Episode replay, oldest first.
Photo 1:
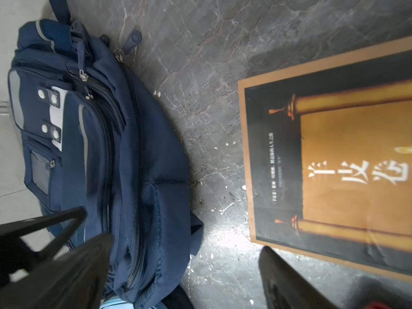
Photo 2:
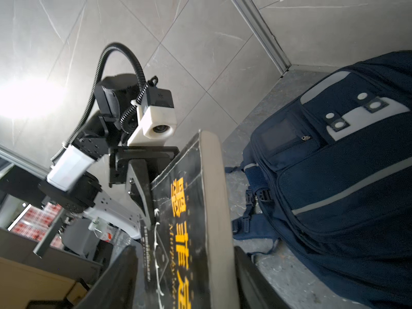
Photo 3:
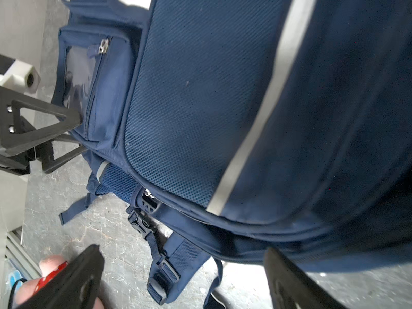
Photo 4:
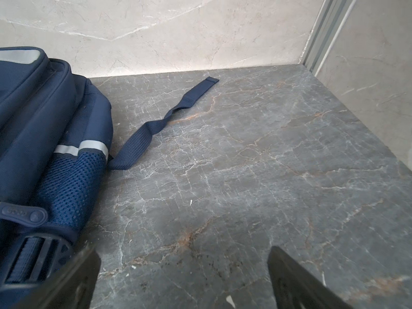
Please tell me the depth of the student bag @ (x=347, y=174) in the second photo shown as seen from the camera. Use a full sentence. From the lens, the student bag @ (x=347, y=174) in the second photo shown is about 318mm away.
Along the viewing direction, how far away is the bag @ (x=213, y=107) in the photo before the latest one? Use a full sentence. The estimated depth of the bag @ (x=213, y=107) in the photo before the latest one from the camera is 131mm.
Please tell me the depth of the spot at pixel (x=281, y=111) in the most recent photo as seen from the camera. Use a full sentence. As far as I can tell, the spot at pixel (x=281, y=111) in the most recent photo is 306mm from the camera.
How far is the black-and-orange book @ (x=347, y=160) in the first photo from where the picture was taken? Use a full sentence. The black-and-orange book @ (x=347, y=160) in the first photo sits 137mm from the camera.
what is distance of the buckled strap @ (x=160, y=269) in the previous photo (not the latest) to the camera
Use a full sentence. The camera sees the buckled strap @ (x=160, y=269) in the previous photo (not the latest) at a depth of 246mm.
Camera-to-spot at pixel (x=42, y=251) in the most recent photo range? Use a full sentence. The camera is separated from the spot at pixel (x=42, y=251) in the most recent photo by 110mm.
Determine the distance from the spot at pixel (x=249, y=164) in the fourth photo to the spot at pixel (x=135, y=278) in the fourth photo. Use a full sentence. The 3D distance between the spot at pixel (x=249, y=164) in the fourth photo and the spot at pixel (x=135, y=278) in the fourth photo comes to 170mm.
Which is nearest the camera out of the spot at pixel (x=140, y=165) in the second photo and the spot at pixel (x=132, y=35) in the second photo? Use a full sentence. Of the spot at pixel (x=140, y=165) in the second photo and the spot at pixel (x=132, y=35) in the second photo, the shallower in depth is the spot at pixel (x=140, y=165) in the second photo.
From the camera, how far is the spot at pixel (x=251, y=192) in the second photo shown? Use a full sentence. In camera coordinates, the spot at pixel (x=251, y=192) in the second photo shown has a depth of 506mm.
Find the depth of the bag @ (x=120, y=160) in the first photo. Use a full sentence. The camera is separated from the bag @ (x=120, y=160) in the first photo by 175mm.
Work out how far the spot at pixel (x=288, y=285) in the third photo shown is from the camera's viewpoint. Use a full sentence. The spot at pixel (x=288, y=285) in the third photo shown lies at roughly 78mm from the camera.
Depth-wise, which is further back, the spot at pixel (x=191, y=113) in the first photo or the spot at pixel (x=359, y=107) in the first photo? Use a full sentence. For the spot at pixel (x=191, y=113) in the first photo versus the spot at pixel (x=359, y=107) in the first photo, the deeper object is the spot at pixel (x=191, y=113) in the first photo.
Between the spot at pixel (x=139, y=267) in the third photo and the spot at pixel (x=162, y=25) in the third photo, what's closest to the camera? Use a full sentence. Of the two, the spot at pixel (x=139, y=267) in the third photo and the spot at pixel (x=162, y=25) in the third photo, the one nearest the camera is the spot at pixel (x=162, y=25) in the third photo.
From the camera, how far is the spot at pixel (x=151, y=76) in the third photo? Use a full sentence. In camera coordinates, the spot at pixel (x=151, y=76) in the third photo has a depth of 142mm.
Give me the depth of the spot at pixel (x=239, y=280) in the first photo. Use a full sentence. The spot at pixel (x=239, y=280) in the first photo is at a depth of 214mm.
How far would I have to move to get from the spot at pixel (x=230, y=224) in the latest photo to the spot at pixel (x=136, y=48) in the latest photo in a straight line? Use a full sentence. A straight line from the spot at pixel (x=230, y=224) in the latest photo to the spot at pixel (x=136, y=48) in the latest photo would be 391mm long.
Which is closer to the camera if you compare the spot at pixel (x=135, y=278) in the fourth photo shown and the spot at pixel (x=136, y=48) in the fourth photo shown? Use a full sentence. Of the spot at pixel (x=135, y=278) in the fourth photo shown and the spot at pixel (x=136, y=48) in the fourth photo shown, nearest the camera position is the spot at pixel (x=135, y=278) in the fourth photo shown.
